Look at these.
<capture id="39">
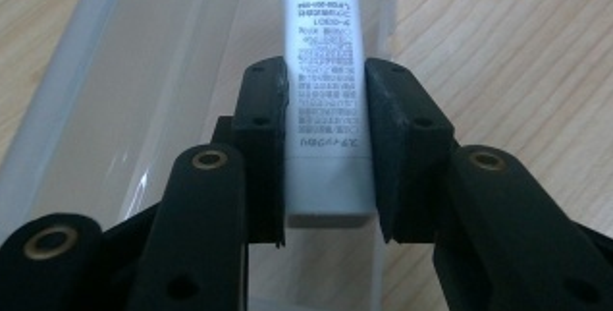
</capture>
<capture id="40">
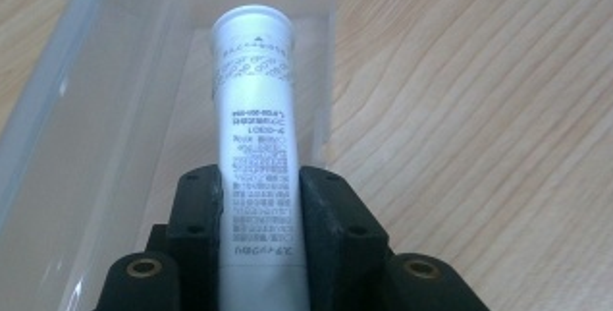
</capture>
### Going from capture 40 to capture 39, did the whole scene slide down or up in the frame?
up

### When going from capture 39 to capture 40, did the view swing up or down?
up

